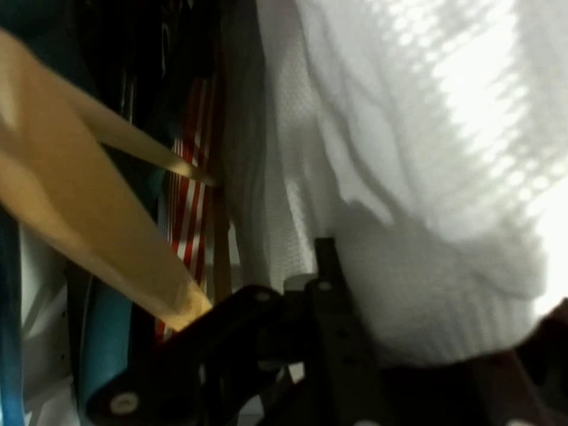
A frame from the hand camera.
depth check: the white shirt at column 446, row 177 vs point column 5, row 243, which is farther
Point column 5, row 243
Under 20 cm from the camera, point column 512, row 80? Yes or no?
Yes
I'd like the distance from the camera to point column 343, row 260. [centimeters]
13.5 cm
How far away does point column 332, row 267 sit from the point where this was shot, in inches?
5.1 in
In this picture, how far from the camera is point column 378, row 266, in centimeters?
12.1 cm
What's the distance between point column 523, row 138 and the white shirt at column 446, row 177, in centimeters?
1.7 cm
